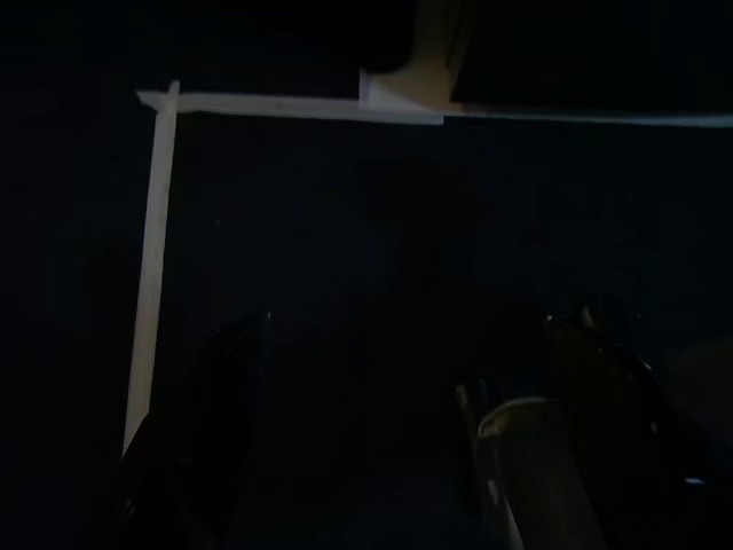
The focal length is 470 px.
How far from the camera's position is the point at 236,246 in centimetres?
46.9

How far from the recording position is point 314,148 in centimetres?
47.5

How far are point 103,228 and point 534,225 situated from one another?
17.13 inches

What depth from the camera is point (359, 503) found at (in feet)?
1.473

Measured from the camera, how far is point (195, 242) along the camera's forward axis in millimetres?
470

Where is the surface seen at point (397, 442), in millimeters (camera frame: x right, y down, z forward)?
(26, 164, 453)

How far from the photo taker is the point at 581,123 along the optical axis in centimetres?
47.7

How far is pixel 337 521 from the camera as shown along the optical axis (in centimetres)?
44.9

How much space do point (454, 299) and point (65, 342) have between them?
0.392 meters

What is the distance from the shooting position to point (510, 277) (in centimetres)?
46.4

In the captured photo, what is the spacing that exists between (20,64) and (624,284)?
662 millimetres

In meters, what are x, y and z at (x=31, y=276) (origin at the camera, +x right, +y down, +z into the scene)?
(-0.345, 0.003, 0.473)

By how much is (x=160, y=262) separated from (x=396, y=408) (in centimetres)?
27.6

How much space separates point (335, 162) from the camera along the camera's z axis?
1.555 ft

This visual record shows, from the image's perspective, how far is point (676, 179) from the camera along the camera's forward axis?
1.551ft

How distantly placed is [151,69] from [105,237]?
181 mm

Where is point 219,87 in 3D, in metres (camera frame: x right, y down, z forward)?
(-0.156, -0.192, 0.481)

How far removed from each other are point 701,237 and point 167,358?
0.548 m
